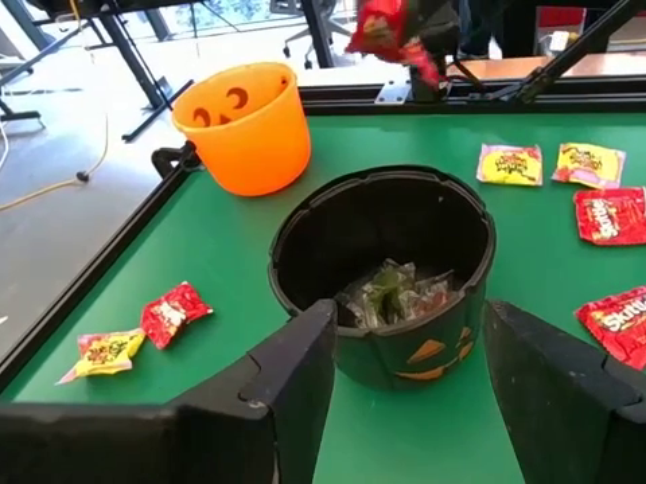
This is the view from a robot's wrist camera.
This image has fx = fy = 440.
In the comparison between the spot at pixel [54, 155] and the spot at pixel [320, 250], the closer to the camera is the spot at pixel [320, 250].
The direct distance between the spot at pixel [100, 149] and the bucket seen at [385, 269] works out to 2.91 m.
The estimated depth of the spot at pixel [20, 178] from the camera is 2.87 m.
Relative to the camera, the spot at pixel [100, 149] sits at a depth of 2.88 m.
